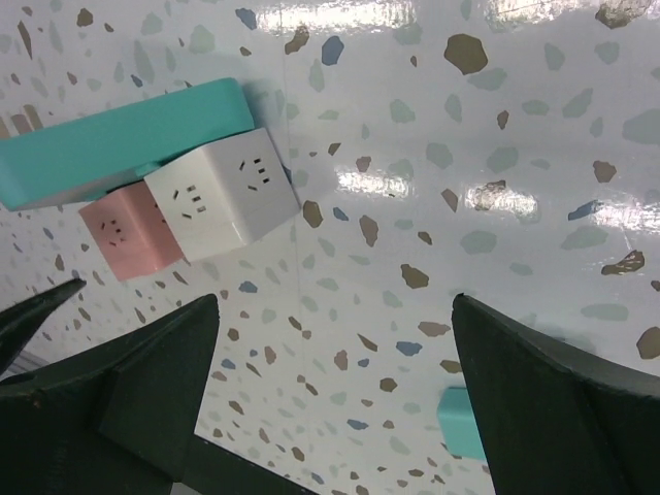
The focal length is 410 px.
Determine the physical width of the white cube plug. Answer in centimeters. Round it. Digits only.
8
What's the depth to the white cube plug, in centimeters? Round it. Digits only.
22
